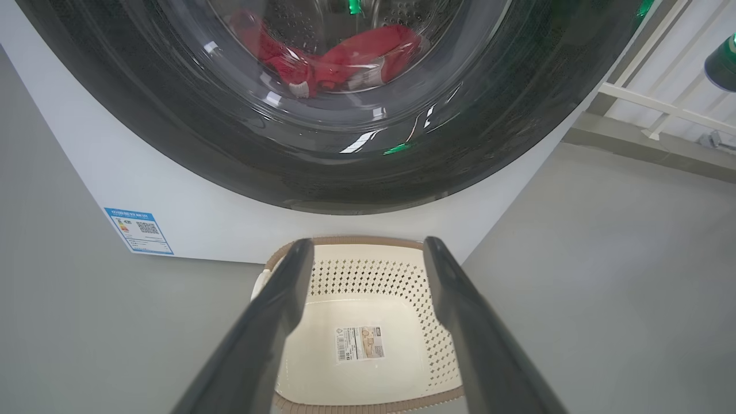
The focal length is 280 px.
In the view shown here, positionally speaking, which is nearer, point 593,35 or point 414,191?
point 593,35

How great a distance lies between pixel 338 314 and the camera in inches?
19.26

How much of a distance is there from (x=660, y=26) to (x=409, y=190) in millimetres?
1177

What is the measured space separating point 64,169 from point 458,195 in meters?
0.816

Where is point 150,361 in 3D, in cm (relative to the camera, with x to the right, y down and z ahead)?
(-30.7, 23.0, 39.2)

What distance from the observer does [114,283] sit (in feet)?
1.507

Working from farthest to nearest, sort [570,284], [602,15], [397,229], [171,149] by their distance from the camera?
1. [570,284]
2. [397,229]
3. [171,149]
4. [602,15]

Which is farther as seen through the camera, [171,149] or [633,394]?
[633,394]

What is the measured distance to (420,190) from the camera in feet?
1.028

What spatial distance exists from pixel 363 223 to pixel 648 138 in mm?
1328

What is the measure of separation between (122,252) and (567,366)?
0.832m

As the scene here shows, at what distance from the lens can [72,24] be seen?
201 millimetres

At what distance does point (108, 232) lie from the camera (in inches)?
20.47

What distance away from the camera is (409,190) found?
12.37 inches

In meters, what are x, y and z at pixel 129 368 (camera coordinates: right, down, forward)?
(-0.331, 0.235, 0.381)

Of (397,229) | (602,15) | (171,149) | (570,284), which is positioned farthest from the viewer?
(570,284)

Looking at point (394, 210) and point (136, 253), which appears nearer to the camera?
point (394, 210)

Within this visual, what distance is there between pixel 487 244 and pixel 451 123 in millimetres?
473

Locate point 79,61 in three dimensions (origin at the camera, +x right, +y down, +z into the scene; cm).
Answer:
(-23.2, -11.4, 21.6)

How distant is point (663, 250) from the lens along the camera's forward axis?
75.9cm

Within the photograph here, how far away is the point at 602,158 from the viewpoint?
1.052 m

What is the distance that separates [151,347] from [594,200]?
45.27 inches

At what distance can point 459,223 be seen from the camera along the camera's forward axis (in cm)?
44.1
